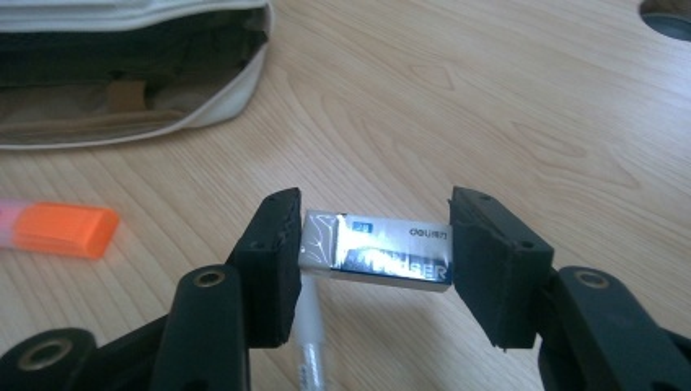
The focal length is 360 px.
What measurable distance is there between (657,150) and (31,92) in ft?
1.144

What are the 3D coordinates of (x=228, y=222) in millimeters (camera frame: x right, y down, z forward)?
(-56, 13, 171)

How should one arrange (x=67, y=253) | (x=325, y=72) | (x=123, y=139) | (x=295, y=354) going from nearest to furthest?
(x=295, y=354) → (x=67, y=253) → (x=123, y=139) → (x=325, y=72)

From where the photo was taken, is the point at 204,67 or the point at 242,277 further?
the point at 204,67

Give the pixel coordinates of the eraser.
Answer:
(375,248)

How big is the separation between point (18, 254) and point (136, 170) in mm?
67

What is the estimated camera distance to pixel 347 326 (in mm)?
142

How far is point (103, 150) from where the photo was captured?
20.3cm

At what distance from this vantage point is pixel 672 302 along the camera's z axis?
13.5 centimetres

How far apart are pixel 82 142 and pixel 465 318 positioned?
21.7cm

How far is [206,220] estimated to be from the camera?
0.173 m

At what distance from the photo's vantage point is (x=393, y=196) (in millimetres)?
170

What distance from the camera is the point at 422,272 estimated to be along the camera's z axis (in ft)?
0.275

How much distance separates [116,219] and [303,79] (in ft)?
0.419

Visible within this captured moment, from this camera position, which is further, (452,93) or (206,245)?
(452,93)

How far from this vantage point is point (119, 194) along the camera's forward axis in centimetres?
18.6

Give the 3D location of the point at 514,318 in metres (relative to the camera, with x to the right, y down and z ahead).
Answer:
(0.034, 0.025, 0.071)

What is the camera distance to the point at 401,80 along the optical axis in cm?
20.7
